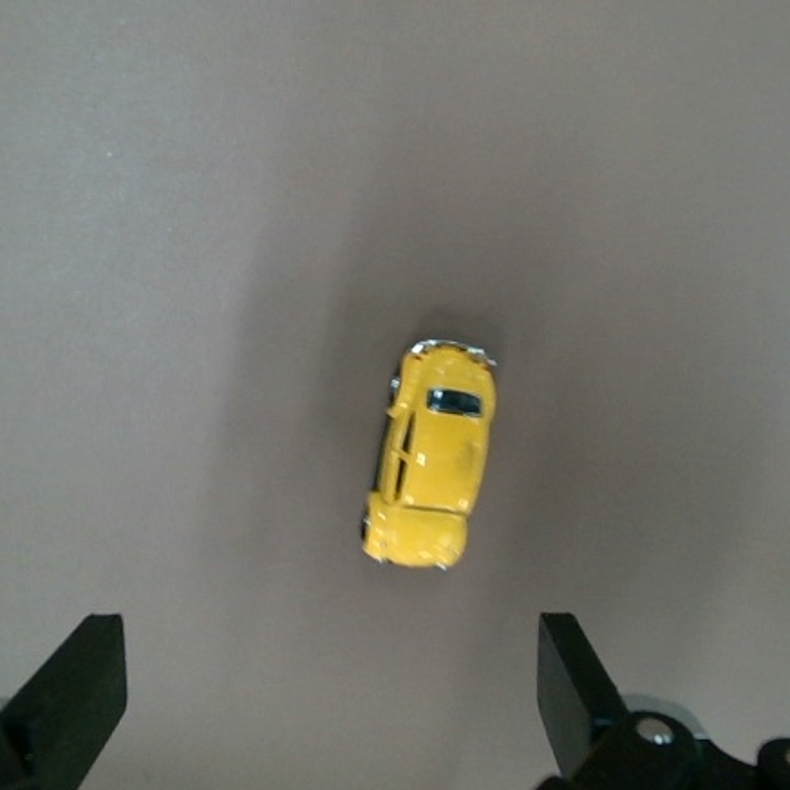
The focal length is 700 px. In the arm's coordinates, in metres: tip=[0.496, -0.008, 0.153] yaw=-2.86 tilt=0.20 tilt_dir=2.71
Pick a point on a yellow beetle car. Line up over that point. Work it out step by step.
Yellow beetle car: pixel (442, 393)
Spot straight below the gripper: (302, 424)
Offset right in the image ~ 0.057 m
Offset up in the image ~ 0.021 m
Image right, in the arm's axes = (cos(yaw), sin(yaw)) = (cos(-2.86), sin(-2.86)) = (-0.961, -0.278)
Image up, in the arm's axes = (-sin(yaw), cos(yaw)) = (0.278, -0.961)
Move = offset right * image right + offset up * image up = 0.057 * (-0.961, -0.278) + 0.021 * (0.278, -0.961) = (-0.049, -0.036) m
Target = tip + move = (0.496, -0.008) + (-0.049, -0.036) = (0.447, -0.044) m
Distance to move = sqrt((-0.049)**2 + (-0.036)**2) = 0.061 m
Lined up already (within 0.02 m)? 0.061 >= 0.02, so no
